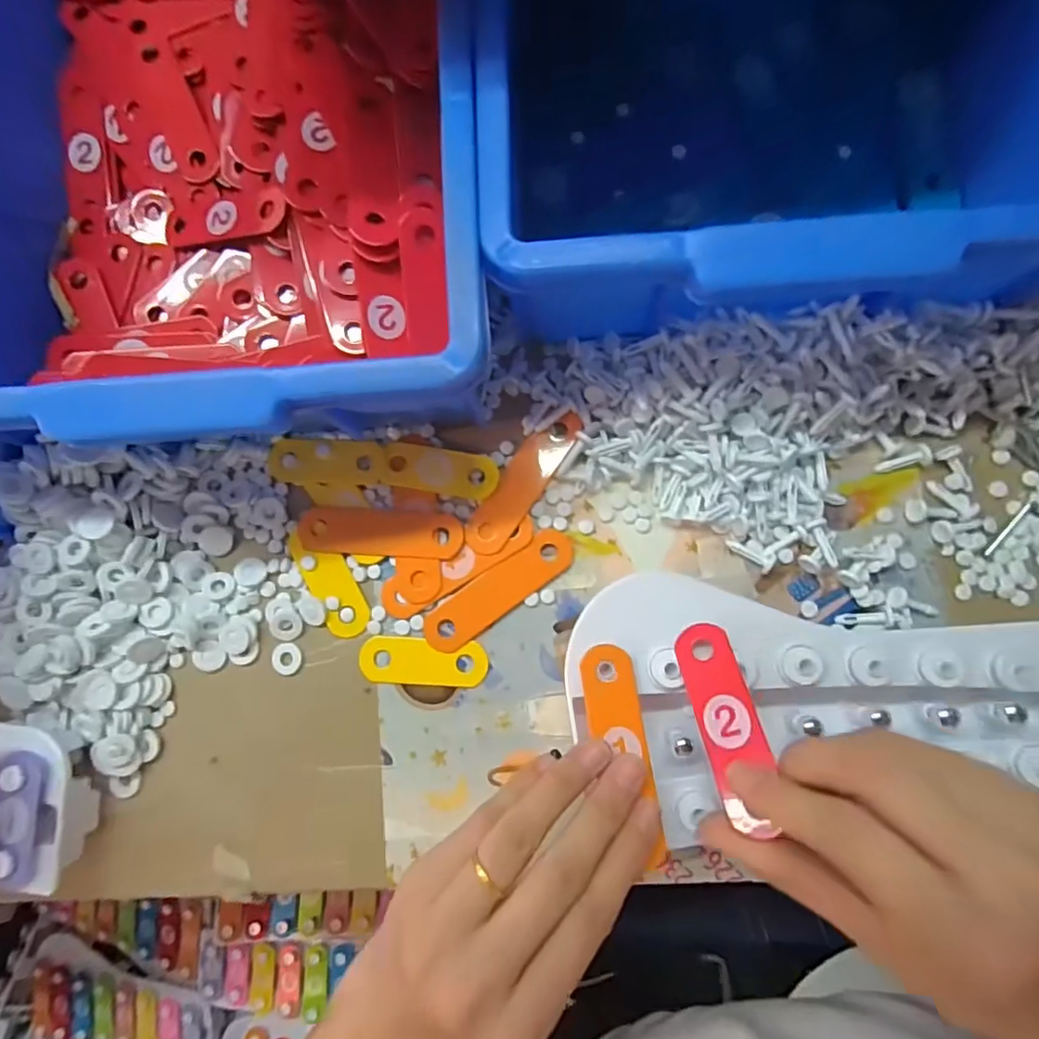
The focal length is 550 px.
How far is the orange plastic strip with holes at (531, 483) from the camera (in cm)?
28.4
